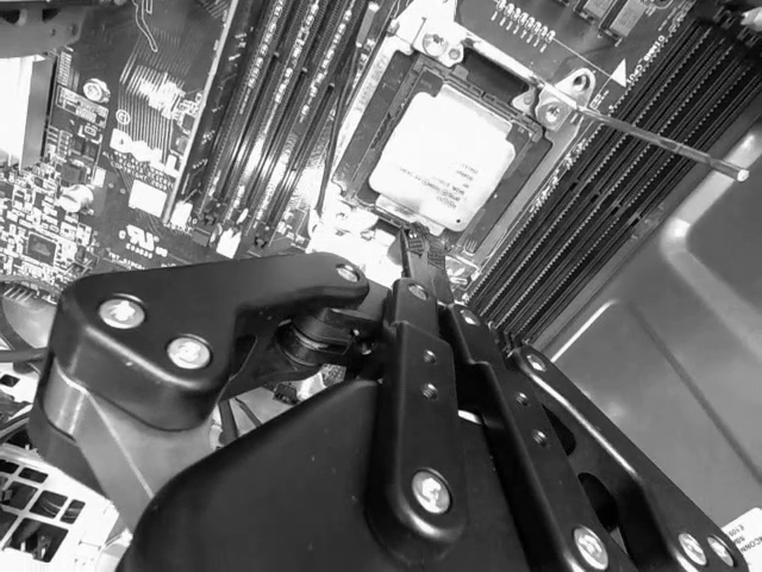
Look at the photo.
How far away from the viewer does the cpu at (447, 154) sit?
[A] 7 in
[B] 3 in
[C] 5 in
[A] 7 in
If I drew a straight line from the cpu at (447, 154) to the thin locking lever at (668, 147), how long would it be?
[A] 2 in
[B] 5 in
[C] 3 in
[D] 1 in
[C] 3 in
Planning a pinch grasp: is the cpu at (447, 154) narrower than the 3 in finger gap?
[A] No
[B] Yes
[B] Yes
